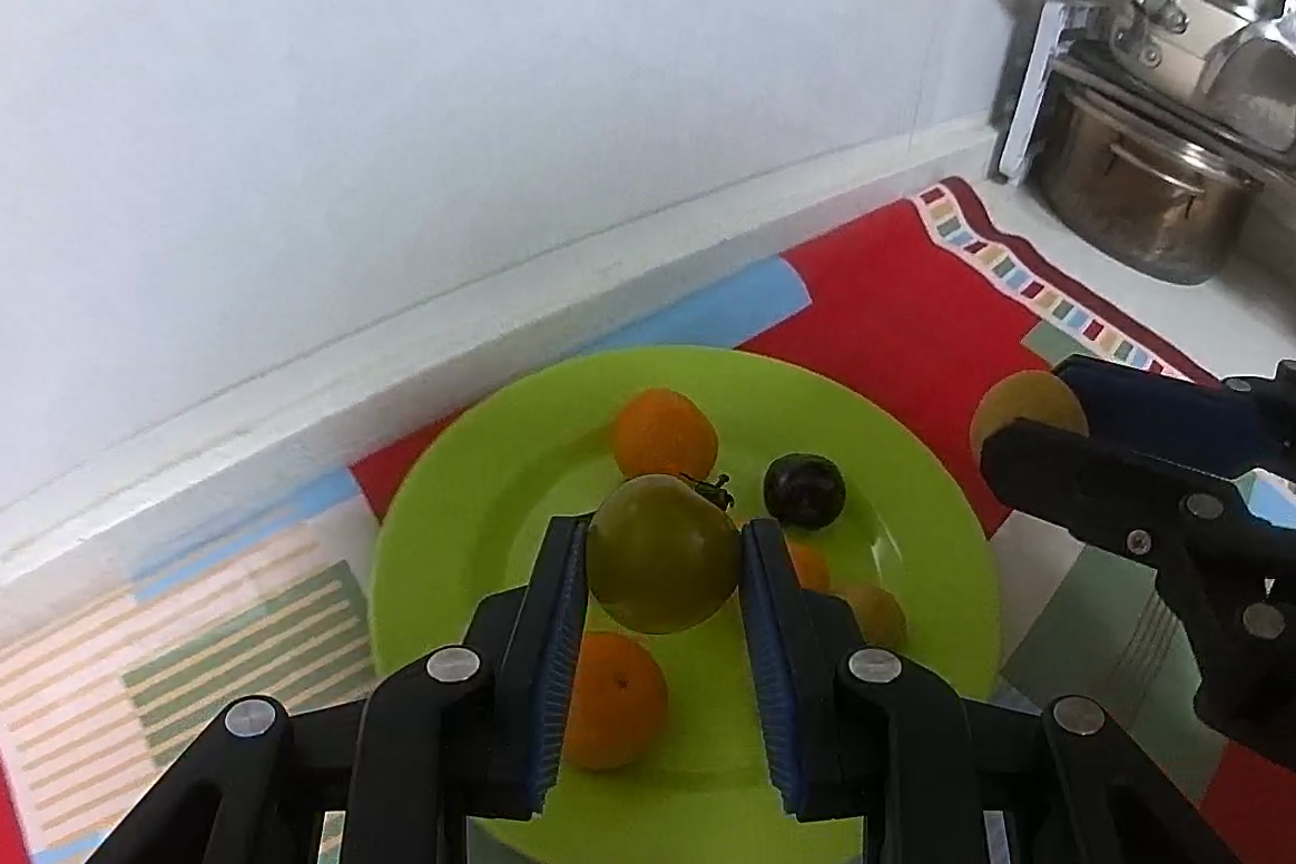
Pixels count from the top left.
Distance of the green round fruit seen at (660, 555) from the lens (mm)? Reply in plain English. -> Along the camera's viewing axis, the green round fruit seen at (660, 555) is 107 mm out.
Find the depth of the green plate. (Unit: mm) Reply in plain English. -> The camera sees the green plate at a depth of 163 mm.
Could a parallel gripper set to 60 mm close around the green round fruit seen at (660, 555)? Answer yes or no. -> yes
